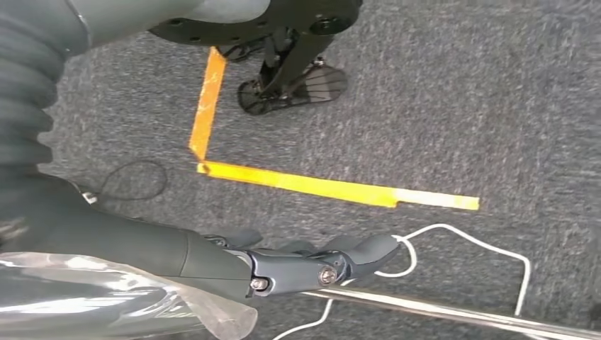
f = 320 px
> From this vantage point, how far off is the spot at pixel [362, 222]?
16.8 inches
